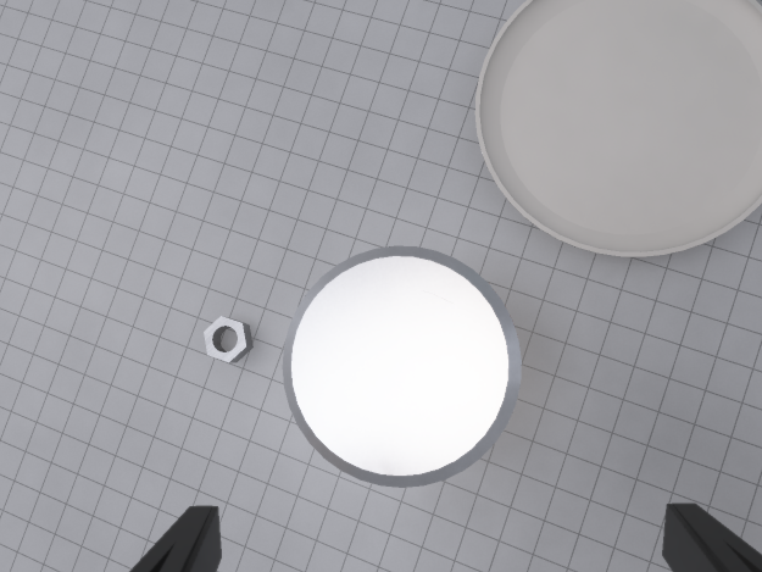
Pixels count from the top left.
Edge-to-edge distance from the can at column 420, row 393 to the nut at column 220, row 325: 4.6 cm
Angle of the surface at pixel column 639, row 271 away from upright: 90°
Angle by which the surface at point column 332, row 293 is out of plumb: 90°
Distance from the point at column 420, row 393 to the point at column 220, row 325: 14.6 cm
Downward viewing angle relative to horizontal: 79°
